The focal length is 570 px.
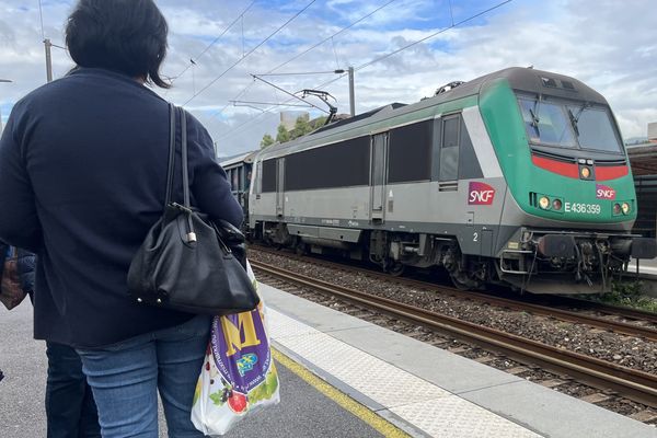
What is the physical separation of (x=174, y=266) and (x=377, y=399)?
2.79 meters

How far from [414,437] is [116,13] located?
279 centimetres

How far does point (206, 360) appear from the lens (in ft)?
6.03

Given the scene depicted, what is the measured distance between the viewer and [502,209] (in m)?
7.94

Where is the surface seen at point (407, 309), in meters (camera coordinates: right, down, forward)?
(1.13, 1.28, 8.05)

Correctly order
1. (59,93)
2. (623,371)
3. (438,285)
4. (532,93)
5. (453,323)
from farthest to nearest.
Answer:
1. (438,285)
2. (532,93)
3. (453,323)
4. (623,371)
5. (59,93)

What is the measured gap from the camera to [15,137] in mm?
1692

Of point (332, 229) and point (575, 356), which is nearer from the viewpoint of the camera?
point (575, 356)

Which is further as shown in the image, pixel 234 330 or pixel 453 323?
pixel 453 323

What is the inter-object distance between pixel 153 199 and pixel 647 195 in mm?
18794

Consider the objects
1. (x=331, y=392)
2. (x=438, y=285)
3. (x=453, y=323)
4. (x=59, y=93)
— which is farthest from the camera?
(x=438, y=285)

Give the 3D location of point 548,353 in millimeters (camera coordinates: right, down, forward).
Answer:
(2249, 1374, 5812)

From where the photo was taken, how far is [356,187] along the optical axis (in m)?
11.9

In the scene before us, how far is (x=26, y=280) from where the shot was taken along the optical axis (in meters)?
2.75

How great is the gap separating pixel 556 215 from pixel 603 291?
5.72 feet

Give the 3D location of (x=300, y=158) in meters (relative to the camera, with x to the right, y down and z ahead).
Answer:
(-0.74, -1.61, 15.02)

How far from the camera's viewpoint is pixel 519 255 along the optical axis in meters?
7.98

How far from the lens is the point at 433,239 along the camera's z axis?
977 centimetres

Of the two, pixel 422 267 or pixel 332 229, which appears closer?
pixel 422 267

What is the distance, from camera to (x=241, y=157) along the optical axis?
22.7 meters

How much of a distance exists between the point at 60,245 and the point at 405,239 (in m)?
9.35

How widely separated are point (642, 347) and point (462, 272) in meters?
3.67

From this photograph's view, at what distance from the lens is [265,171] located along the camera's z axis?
18.0 metres
